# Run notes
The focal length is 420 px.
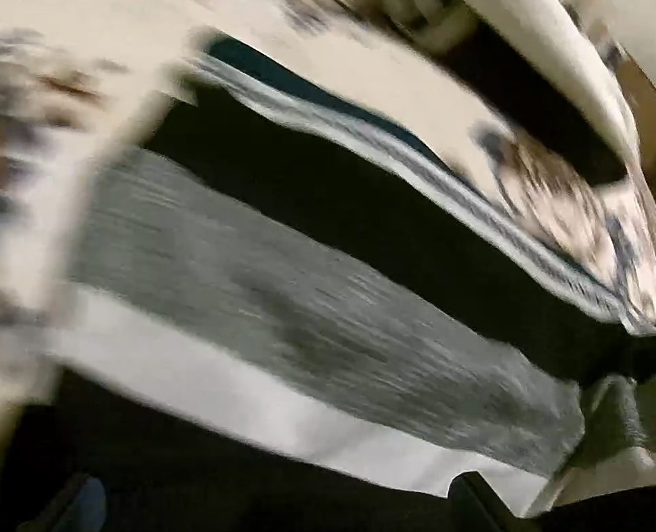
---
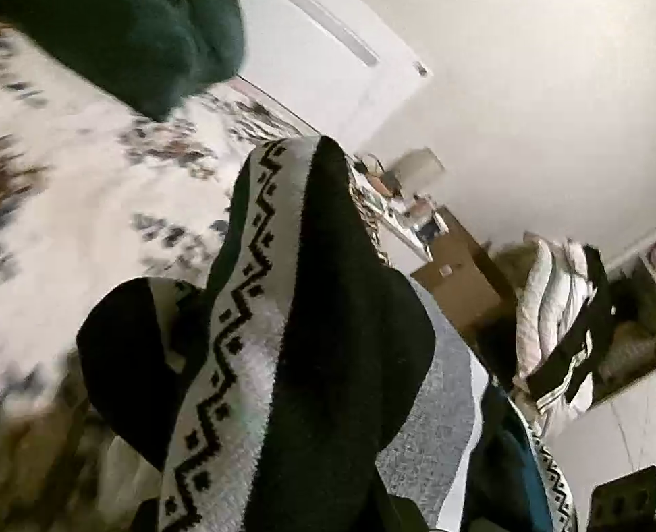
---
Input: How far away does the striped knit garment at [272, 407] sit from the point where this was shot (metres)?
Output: 0.081 meters
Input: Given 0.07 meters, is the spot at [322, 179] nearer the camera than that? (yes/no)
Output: no
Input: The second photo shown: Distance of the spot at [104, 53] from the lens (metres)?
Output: 0.600 meters
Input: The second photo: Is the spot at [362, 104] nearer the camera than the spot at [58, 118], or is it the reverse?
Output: the spot at [58, 118]
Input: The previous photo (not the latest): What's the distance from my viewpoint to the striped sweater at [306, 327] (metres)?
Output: 0.186 meters
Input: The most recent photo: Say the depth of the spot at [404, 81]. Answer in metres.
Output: 1.366 meters
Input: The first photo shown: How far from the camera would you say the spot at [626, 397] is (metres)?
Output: 0.231 meters
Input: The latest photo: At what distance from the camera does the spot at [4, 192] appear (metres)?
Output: 0.380 meters
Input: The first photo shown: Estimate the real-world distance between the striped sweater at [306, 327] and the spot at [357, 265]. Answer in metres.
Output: 0.045 meters
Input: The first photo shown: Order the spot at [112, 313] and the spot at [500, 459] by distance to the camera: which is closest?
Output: the spot at [112, 313]
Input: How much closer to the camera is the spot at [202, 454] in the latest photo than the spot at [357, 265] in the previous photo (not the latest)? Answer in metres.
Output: 0.134 meters
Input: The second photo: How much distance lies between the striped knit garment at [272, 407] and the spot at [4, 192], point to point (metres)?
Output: 0.489 meters
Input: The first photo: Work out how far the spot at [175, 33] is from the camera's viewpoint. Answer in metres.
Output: 0.258 meters
